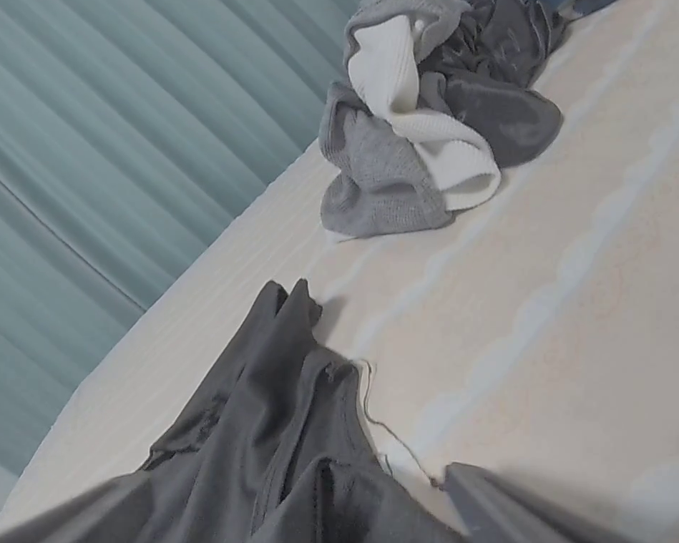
The distance from the camera to the spot at <365, 66> is 26.2 centimeters.
The spot at <307, 178> and the spot at <66, 115> sit about 122.5 centimeters from each other.
The spot at <481, 446> lies at roughly 11.6 centimeters from the camera.
Comparing how far the spot at <66, 115> and the spot at <389, 63> are from the camera, the farther is the spot at <66, 115>.
